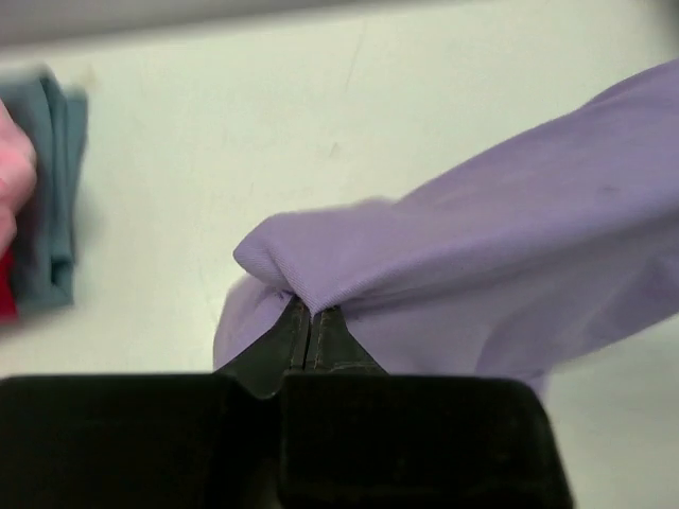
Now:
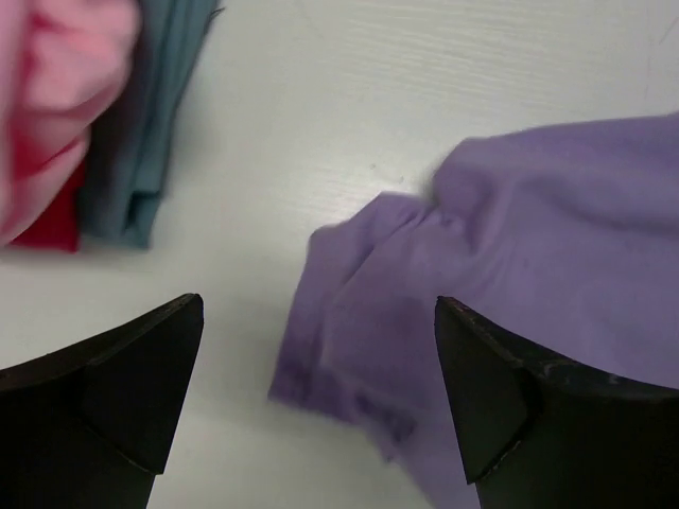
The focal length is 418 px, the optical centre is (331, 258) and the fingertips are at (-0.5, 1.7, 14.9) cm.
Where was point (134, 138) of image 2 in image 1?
[44, 222]
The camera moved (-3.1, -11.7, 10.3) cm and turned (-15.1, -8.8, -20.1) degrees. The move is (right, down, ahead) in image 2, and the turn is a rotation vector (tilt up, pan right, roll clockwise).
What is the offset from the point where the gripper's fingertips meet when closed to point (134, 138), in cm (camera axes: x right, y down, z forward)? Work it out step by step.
Same point in image 1: (44, 222)
Lens distortion: small
Without the rotation = (44, 222) rotated by (15.1, 8.8, 20.1) degrees = (157, 28)
Shift in y = 28 − 138 = -110 px
Pixels from centre = 28 − 258 = -230 px
Depth = (focal length × move down − pixels from centre × move ahead) / shift = (418 × (-11.7) − (-230) × 10.3) / (-110) = (-4890.6 − (-2369)) / (-110) = -2521.6 / (-110) = 22.9 cm
Right of the camera ≈ -10.9 cm
Down from the camera ≈ -6.7 cm
Offset = (right, down, depth) − fingertips = (-10.9, -6.7, 22.9) − (-0.5, 1.7, 14.9) = (-10.4, -8.4, 8.0) cm
Between the fingers? no
